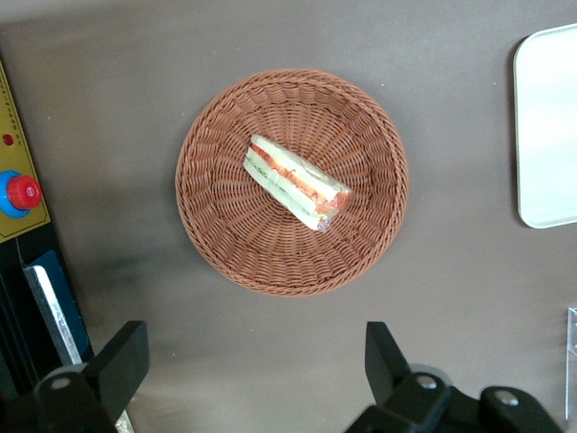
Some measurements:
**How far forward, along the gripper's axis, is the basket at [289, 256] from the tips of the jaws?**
366mm

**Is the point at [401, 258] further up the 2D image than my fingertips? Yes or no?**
Yes

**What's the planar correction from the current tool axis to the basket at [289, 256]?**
Right 18mm and down 79mm

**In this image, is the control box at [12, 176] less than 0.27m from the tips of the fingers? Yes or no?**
No

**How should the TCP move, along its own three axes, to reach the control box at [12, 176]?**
Left 311mm, up 44mm and forward 286mm

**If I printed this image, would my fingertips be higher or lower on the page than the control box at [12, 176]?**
Lower

